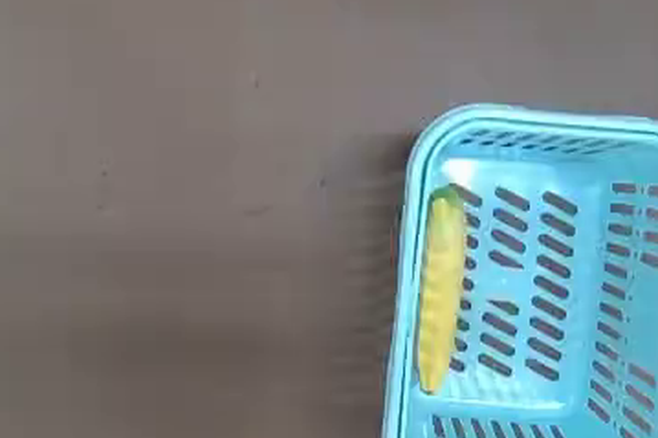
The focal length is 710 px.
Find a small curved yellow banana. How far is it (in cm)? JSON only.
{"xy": [444, 259], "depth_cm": 56.5}
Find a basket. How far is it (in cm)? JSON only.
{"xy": [591, 209], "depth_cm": 60.6}
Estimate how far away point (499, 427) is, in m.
0.591
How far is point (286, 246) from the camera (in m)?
0.622
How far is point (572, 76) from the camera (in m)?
0.606
